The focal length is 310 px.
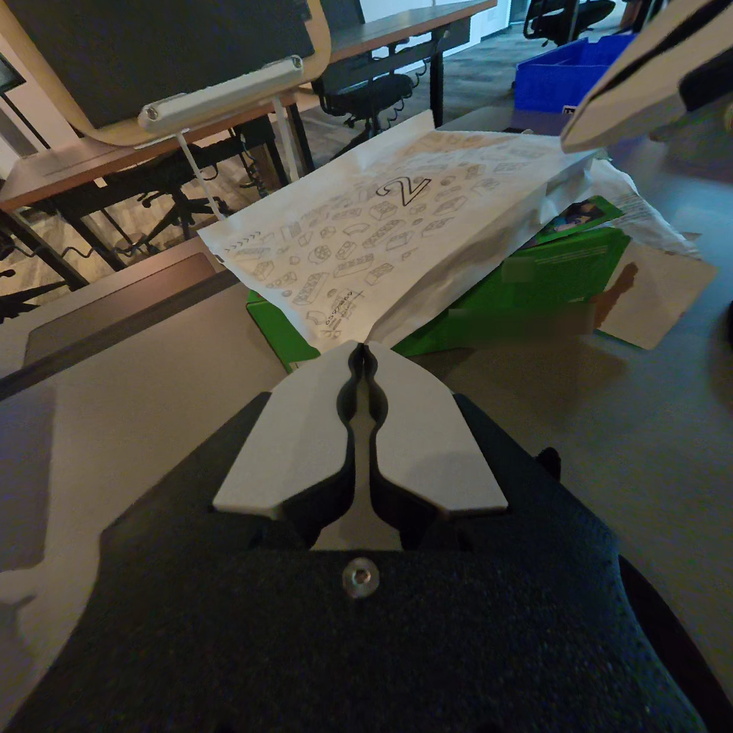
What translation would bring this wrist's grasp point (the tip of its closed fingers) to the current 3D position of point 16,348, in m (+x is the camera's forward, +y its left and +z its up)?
(0.261, 0.459, 0.014)

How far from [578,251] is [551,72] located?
61.3 cm

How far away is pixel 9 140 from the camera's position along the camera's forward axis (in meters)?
3.329

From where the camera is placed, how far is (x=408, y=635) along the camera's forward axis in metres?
0.043

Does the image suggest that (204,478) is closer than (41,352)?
Yes

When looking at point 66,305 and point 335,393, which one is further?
point 66,305

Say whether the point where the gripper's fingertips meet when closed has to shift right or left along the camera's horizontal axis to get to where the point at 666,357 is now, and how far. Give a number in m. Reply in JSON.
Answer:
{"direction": "right", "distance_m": 0.232}

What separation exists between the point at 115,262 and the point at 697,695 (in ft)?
7.174

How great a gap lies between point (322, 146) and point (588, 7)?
7.546ft

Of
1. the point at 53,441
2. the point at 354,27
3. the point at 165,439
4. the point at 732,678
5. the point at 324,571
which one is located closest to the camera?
the point at 324,571

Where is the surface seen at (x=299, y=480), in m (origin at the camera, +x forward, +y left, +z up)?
(0.068, 0.015, -0.025)

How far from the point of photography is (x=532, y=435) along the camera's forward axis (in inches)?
8.60

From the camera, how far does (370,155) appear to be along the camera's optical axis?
0.295 metres

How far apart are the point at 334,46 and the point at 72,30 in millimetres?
1696

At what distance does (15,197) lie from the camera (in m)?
1.088

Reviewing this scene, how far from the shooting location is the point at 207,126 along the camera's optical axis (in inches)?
49.47

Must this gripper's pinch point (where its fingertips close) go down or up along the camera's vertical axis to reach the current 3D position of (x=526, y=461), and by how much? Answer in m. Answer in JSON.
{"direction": "down", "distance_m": 0.032}

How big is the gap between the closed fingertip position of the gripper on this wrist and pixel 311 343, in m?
0.039

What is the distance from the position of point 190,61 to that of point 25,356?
410 millimetres

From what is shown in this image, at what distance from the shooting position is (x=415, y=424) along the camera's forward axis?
0.084 meters

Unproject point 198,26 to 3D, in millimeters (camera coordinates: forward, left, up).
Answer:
(343, 188, 379)

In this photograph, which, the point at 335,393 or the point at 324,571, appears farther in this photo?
the point at 335,393

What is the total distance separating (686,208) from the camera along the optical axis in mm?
341

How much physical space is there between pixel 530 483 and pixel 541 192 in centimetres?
18.0

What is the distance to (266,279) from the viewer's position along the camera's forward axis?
0.220m

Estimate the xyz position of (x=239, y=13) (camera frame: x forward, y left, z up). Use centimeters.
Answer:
(35.8, 14.7, 41.1)

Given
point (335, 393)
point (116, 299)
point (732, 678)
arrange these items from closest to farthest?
point (335, 393), point (732, 678), point (116, 299)
